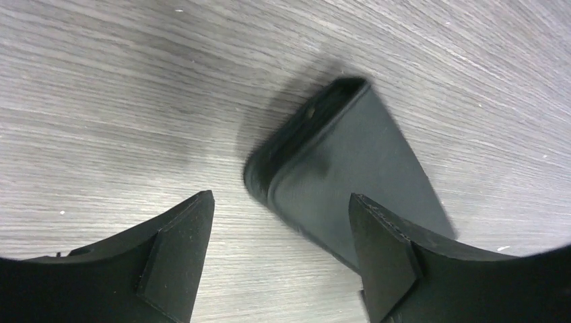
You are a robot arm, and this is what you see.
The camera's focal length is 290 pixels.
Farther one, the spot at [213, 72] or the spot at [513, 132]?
the spot at [513, 132]
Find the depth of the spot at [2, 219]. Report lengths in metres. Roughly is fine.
0.14 metres
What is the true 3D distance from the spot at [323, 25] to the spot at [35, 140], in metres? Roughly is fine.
0.15 metres
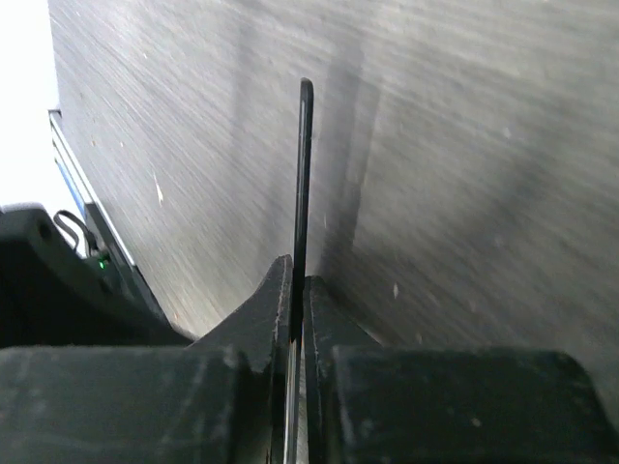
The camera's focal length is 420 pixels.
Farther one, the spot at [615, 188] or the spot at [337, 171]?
the spot at [337, 171]
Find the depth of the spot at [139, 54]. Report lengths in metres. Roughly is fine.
0.25 metres
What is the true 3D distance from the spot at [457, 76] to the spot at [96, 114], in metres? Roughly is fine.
0.35 metres
